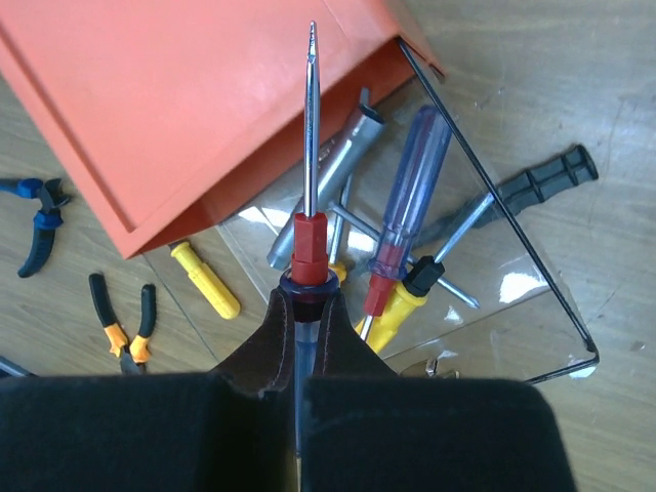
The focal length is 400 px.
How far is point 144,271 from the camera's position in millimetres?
408

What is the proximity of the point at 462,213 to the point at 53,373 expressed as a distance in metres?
0.56

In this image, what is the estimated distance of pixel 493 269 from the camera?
0.28 metres

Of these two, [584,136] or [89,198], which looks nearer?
[89,198]

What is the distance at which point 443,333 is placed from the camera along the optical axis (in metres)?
0.31

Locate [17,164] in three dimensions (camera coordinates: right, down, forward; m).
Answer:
(-0.342, -0.091, 0.434)

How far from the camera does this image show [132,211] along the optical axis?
19.0cm

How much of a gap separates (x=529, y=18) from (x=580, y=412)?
0.26 meters

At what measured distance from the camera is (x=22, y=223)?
46.1cm

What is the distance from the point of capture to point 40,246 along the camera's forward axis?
1.430 ft

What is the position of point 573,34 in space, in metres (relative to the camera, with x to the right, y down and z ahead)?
(0.138, -0.121, 0.226)

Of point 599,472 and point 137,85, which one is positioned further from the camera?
point 599,472

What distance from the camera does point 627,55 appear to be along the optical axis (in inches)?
8.65

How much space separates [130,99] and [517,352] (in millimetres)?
286

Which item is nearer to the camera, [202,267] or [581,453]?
[581,453]

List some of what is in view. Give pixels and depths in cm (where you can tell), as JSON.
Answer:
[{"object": "silver wrench", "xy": [323, 174]}, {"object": "black hammer", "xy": [543, 181], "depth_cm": 24.4}, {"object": "purple-handled screwdriver", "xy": [410, 195], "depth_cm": 18.6}, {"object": "blue clear-handled screwdriver", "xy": [311, 220]}]

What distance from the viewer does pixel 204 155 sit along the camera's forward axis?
0.547 feet

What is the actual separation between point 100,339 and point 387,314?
0.40m
